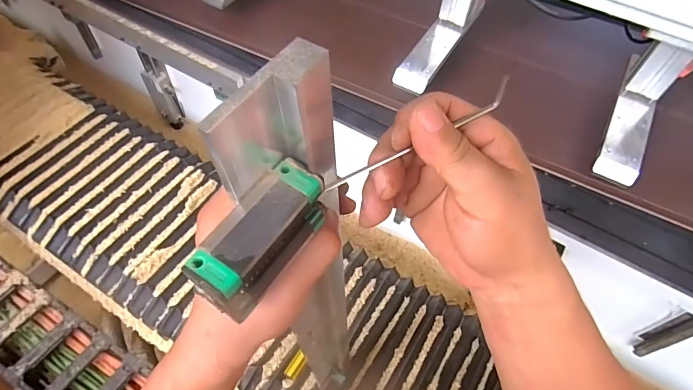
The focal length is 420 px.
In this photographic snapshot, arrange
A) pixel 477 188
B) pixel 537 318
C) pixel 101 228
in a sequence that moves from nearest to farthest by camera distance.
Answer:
pixel 477 188, pixel 537 318, pixel 101 228

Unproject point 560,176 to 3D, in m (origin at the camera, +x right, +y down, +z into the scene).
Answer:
(0.425, -0.036, 0.838)

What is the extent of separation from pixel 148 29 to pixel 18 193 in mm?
495

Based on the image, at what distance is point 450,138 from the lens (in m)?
0.230

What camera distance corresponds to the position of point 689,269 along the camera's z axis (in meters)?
0.736

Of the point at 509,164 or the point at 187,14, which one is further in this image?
the point at 187,14

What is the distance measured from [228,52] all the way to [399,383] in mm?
844

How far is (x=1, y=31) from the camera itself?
1308 millimetres

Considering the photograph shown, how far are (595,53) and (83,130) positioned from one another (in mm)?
1234

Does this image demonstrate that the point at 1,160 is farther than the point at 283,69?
Yes

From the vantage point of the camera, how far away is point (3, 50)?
4.018ft

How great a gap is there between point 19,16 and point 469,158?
1.989m

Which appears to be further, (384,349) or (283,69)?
(384,349)

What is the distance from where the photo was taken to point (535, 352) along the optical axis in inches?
10.52

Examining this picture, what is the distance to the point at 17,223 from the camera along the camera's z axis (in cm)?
96.1

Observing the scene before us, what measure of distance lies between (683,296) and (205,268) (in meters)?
0.833

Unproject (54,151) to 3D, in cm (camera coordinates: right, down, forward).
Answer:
(-72.1, -10.6, 104.1)

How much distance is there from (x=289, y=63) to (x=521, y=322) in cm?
20.9

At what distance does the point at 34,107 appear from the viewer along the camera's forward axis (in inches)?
43.92

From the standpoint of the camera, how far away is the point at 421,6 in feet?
4.212

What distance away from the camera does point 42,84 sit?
3.833ft

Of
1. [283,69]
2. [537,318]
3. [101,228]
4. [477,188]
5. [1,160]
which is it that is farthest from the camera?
[1,160]

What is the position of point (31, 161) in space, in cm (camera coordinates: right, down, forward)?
(-77.2, -8.2, 103.3)
